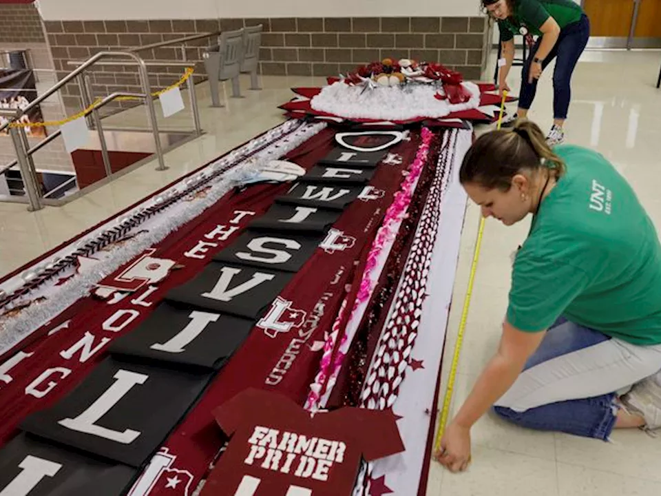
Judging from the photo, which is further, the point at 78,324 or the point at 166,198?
the point at 166,198

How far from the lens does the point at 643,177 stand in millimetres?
3645

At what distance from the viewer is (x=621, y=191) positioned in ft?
4.57

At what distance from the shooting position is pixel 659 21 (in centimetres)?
910

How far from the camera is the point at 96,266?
2.56 meters

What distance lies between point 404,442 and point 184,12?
789cm

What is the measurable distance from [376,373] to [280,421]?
43 centimetres

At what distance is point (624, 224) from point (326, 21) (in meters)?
6.99

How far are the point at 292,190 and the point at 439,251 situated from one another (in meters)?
1.12

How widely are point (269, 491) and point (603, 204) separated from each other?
112 centimetres

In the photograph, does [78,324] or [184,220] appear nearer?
[78,324]

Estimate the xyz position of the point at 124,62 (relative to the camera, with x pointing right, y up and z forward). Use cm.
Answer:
(-194, 175, 498)

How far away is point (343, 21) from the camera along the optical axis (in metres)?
7.41

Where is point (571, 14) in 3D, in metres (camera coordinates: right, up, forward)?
(1.77, 1.71, 3.87)

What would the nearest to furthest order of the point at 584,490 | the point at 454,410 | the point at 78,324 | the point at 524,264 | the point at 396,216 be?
the point at 524,264 < the point at 584,490 < the point at 454,410 < the point at 78,324 < the point at 396,216

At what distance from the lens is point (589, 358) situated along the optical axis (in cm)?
155

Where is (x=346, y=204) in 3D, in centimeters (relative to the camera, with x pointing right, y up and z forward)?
(10, 26, 312)

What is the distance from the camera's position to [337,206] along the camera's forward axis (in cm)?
307

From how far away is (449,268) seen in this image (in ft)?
8.44

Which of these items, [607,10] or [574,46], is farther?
[607,10]

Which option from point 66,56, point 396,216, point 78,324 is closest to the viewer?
point 78,324

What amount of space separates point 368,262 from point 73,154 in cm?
562

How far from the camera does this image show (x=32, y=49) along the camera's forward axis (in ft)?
39.8
